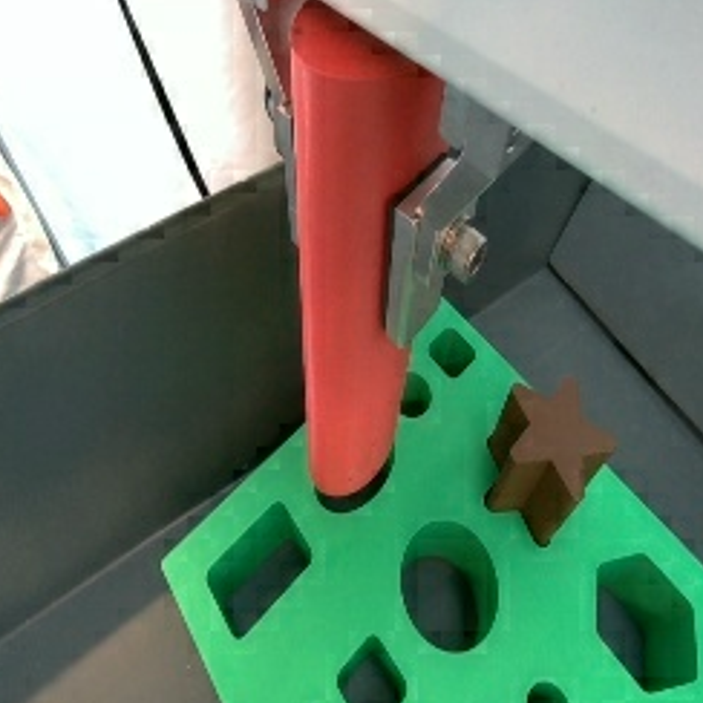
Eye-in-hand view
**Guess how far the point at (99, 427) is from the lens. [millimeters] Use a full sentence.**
From the lens, the point at (99, 427) is about 257 mm away.

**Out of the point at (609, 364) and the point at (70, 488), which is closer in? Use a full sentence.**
From the camera's viewpoint, the closer of the point at (609, 364) and the point at (70, 488) is the point at (70, 488).

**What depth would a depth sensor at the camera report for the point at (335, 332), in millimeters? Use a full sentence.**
Measured from the camera, the point at (335, 332) is 156 mm away.

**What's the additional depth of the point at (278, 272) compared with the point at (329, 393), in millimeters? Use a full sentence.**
Compared with the point at (329, 393), the point at (278, 272) is farther from the lens by 101 mm.

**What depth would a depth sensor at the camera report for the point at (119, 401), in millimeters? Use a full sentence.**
Relative to the camera, the point at (119, 401) sits at a depth of 257 mm.

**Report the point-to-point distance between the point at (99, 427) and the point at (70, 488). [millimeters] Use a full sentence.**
The vector from the point at (99, 427) to the point at (70, 488) has a length of 35 mm.

